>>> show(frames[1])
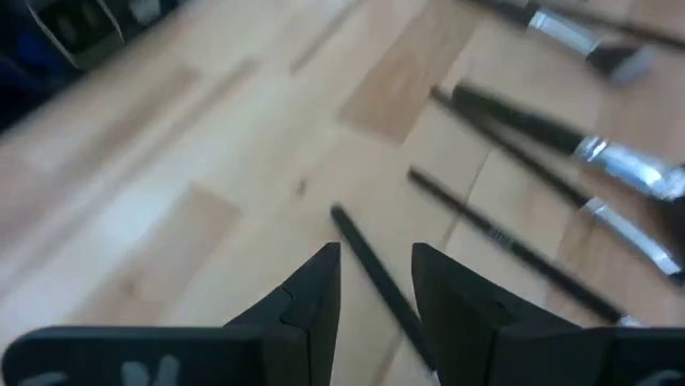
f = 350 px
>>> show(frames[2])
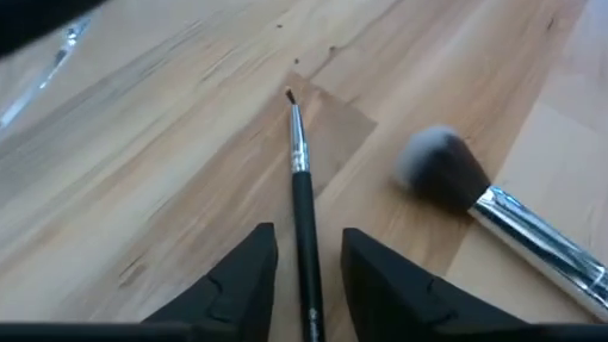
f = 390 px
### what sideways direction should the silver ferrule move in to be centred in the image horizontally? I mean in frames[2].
Left

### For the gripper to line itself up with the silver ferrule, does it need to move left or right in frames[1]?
Right

